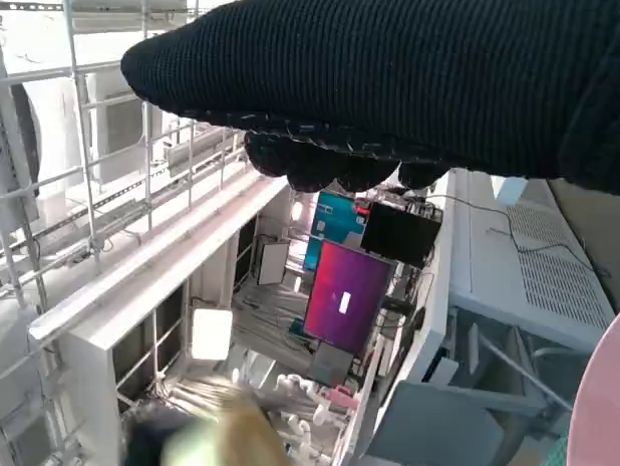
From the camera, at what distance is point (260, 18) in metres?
0.065

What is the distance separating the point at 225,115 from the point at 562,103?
5.4 cm

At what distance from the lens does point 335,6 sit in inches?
2.40

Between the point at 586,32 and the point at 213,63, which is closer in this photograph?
the point at 586,32

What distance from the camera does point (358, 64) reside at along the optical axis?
0.198 ft

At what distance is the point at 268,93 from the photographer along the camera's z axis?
0.222ft

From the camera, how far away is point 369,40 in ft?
0.194

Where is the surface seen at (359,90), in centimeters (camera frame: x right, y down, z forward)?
(0.8, -2.2, 6.2)

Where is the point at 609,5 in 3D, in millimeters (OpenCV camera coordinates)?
(34, -26, 46)

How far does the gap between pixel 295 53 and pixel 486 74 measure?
2.8 cm

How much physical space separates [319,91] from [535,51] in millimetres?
30

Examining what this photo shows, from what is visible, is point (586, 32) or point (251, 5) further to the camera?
point (251, 5)

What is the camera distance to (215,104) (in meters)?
0.073

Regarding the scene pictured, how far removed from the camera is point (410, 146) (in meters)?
0.064

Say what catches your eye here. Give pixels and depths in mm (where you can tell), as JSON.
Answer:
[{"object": "pink bowl", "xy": [610, 411]}, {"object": "glove", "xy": [413, 79], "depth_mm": 58}]

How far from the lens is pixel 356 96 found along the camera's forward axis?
0.062 meters
